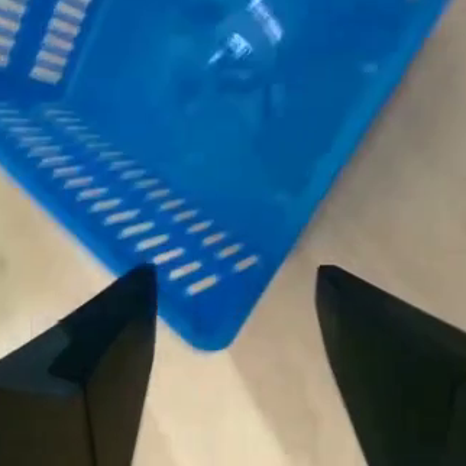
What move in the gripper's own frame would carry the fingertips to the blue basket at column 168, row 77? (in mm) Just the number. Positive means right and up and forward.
(-21, 42, 90)
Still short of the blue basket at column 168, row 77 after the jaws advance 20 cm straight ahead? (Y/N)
N
